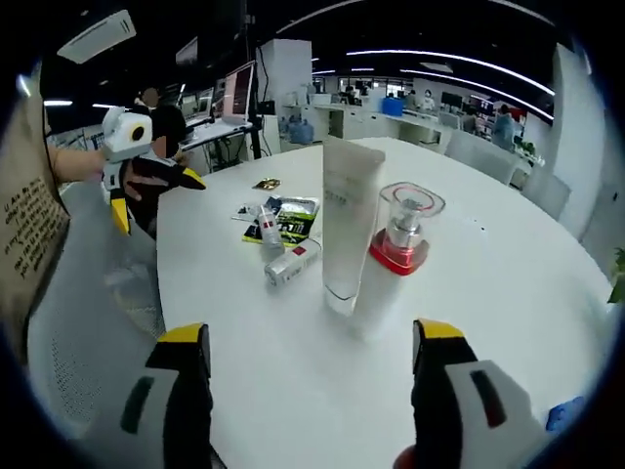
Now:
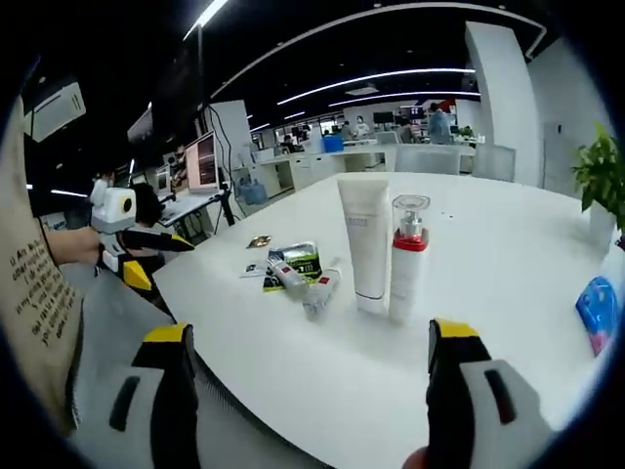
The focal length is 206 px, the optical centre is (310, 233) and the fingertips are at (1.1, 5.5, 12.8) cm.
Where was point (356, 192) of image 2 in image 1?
[340, 162]
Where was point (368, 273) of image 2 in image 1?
[337, 265]
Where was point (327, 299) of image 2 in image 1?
[293, 274]
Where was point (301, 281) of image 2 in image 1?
[278, 242]
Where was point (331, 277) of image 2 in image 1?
[308, 250]
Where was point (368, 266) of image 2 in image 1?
[338, 258]
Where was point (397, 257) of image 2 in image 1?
[371, 266]
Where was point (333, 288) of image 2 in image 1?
[306, 263]
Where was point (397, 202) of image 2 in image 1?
[389, 193]
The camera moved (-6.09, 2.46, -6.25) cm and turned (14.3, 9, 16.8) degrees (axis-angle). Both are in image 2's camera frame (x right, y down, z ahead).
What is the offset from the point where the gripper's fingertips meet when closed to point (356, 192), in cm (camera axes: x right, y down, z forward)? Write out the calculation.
Match in image 1: (340, 162)
Lens distortion: small
Without the rotation = (340, 162) rotated by (-14.3, -9, -16.8) degrees = (294, 215)
Disparity in x = 294 − 356 = -62 px
Pixels from centre = 294 − 310 = -16 px
Depth = (focal length × move right − pixels from centre × move ahead) ÷ disparity = (206 × (-6.09) − (-16) × (-6.25)) ÷ (-62) = (-1254.54 − 100) ÷ (-62) = -1354.54 ÷ (-62) = 21.8 cm
Right of the camera ≈ 5.0 cm
Down from the camera ≈ -4.5 cm
From the fingertips = (right, down, depth) − fingertips = (5.0, -4.5, 21.8) − (1.1, 5.5, 12.8) = (3.9, -10.0, 9.0) cm
Between the fingers? no
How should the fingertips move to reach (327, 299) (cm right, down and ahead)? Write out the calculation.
Match in image 1: (293, 274)
Lens distortion: small
Without the rotation = (293, 274) rotated by (-14.3, -9, -16.8) degrees = (279, 341)
Disparity in x = 279 − 327 = -48 px
Pixels from centre = 279 − 310 = -31 px
Depth = (focal length × move right − pixels from centre × move ahead) ÷ disparity = (206 × (-6.09) − (-31) × (-6.25)) ÷ (-48) = (-1254.54 − 193.75) ÷ (-48) = -1448.29 ÷ (-48) = 30.2 cm
Right of the camera ≈ 2.6 cm
Down from the camera ≈ 10.0 cm
From the fingertips = (right, down, depth) − fingertips = (2.6, 10.0, 30.2) − (1.1, 5.5, 12.8) = (1.5, 4.5, 17.4) cm
Between the fingers? no
